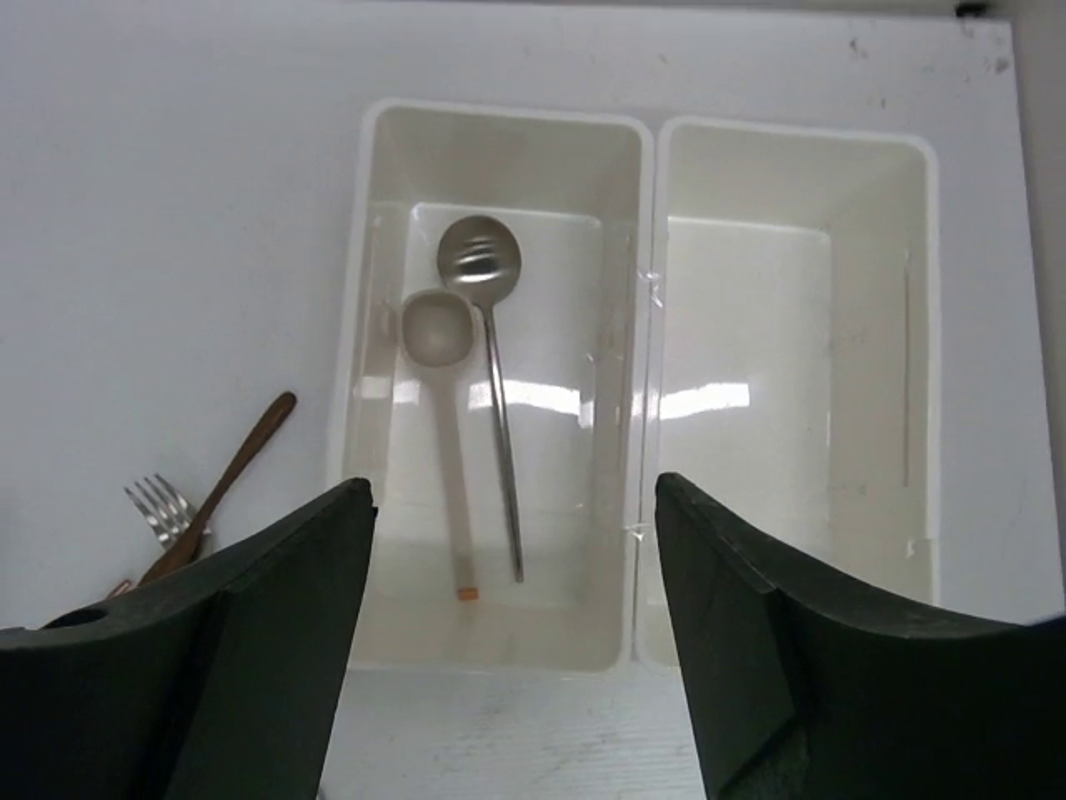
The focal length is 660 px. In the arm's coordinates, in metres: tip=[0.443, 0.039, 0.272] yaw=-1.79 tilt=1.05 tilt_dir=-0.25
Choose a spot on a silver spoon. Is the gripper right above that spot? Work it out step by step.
Silver spoon: pixel (478, 259)
Going straight down, the gripper lands at: (513, 509)
Offset right in the picture ≈ -0.019 m
Offset up in the picture ≈ 0.142 m
Picture right, in the arm's axes = (cos(yaw), sin(yaw)) = (cos(-1.79), sin(-1.79)) = (-0.217, -0.976)
Picture up, in the arm's axes = (-sin(yaw), cos(yaw)) = (0.976, -0.217)
Move = offset right × picture right + offset up × picture up = -0.019 × (-0.217, -0.976) + 0.142 × (0.976, -0.217) = (0.143, -0.012) m
New position = tip + move = (0.443, 0.039) + (0.143, -0.012) = (0.586, 0.027) m
Length of the move = √(0.143² + (-0.012)²) = 0.144 m
Lined up (within 0.02 m)? 0.144 ≥ 0.02, so no
